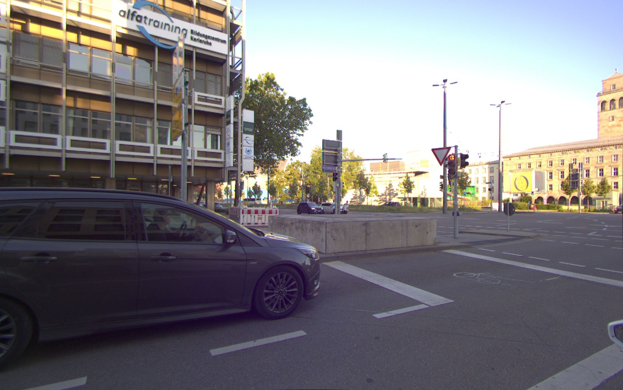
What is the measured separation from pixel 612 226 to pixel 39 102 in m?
33.1

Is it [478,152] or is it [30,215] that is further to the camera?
[478,152]

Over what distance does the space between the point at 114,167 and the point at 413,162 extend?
67.7m

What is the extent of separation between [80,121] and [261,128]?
1673 centimetres

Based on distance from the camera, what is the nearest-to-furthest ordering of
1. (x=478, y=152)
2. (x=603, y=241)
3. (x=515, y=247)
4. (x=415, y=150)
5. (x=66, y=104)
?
(x=515, y=247), (x=603, y=241), (x=66, y=104), (x=478, y=152), (x=415, y=150)

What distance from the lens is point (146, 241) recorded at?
3690 mm

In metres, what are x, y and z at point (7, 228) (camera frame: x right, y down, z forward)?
(-2.56, 0.25, 2.67)

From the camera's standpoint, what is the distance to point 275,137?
33.3 m

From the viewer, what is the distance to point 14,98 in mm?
19064

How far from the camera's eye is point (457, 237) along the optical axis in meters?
11.9

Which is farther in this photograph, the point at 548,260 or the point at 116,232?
the point at 548,260

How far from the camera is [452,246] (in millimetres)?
9350

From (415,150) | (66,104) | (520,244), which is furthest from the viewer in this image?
(415,150)

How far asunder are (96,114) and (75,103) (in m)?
2.32

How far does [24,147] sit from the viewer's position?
1917cm

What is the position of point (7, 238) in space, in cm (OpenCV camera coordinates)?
(-252, 32, 263)

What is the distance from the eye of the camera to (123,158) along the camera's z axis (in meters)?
21.2

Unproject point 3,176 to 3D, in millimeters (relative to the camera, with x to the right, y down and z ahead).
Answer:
(-25318, -1627, 26055)

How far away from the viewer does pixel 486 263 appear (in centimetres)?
725

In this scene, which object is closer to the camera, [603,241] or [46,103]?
[603,241]

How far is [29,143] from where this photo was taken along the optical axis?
60.6ft

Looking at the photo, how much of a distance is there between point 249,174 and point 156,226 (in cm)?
4744

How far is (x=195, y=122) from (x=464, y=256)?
890 inches
